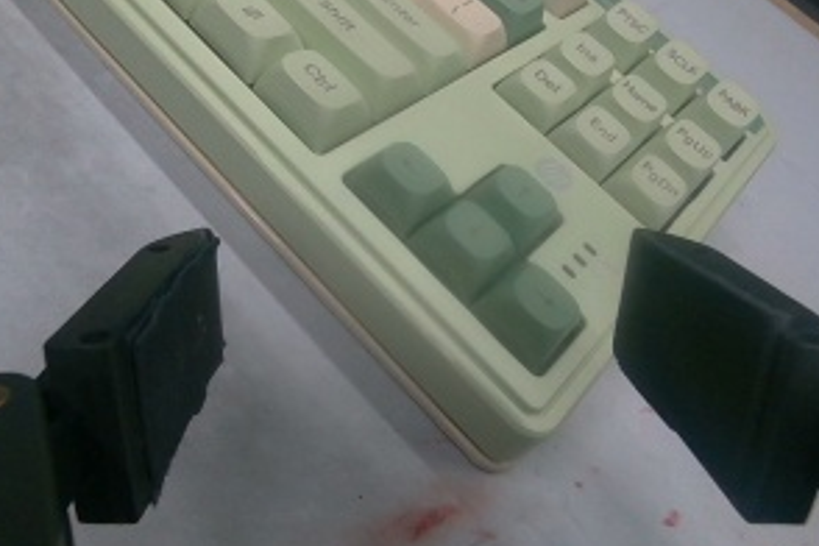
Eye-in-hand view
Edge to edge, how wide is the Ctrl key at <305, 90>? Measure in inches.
0.9
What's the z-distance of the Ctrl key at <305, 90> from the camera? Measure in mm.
129
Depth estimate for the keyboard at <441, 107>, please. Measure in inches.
5.9
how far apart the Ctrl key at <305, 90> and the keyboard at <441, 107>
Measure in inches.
1.5
